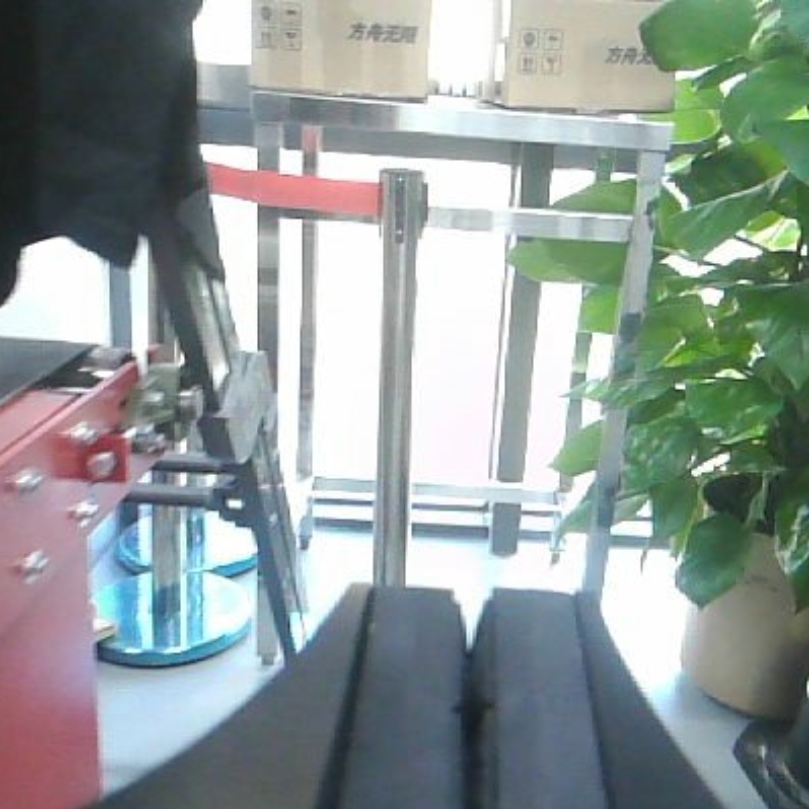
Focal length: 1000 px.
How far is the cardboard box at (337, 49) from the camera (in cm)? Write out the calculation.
Actual size ≈ 25.2 cm
Edge pixels: (254, 49), (428, 49)
Apparent size = 428 − 254 = 174 px
Depth = focal length × actual size ÷ apparent size = 1000 × 25.2 ÷ 174 = 144.8 cm
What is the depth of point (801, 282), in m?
1.373
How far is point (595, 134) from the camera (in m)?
1.472
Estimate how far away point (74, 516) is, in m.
0.625
